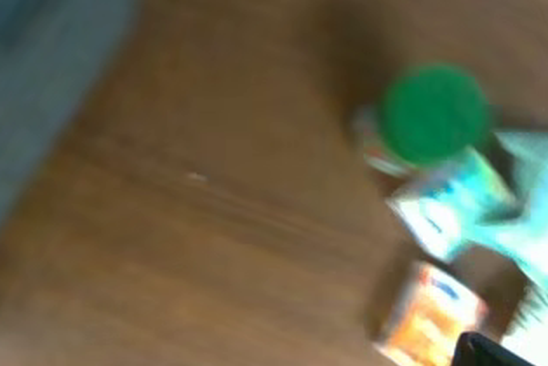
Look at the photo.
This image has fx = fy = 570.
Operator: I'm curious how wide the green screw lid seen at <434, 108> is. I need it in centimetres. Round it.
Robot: ~7 centimetres
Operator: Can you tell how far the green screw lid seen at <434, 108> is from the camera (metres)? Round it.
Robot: ~0.37 metres
